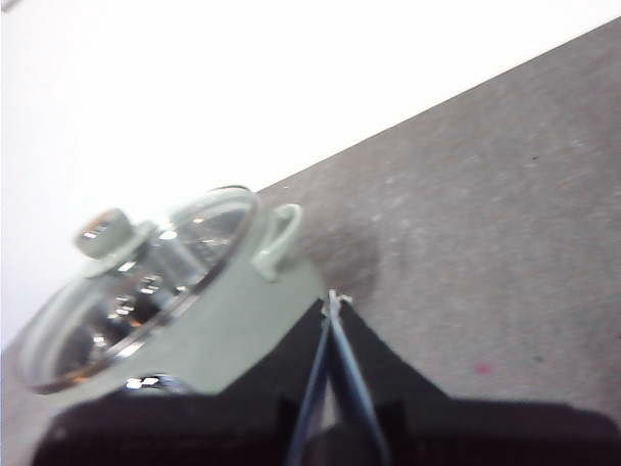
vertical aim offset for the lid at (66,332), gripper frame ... Down 18 cm.
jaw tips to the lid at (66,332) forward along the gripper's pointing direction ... 25 cm.
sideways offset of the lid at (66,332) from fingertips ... Left 25 cm.
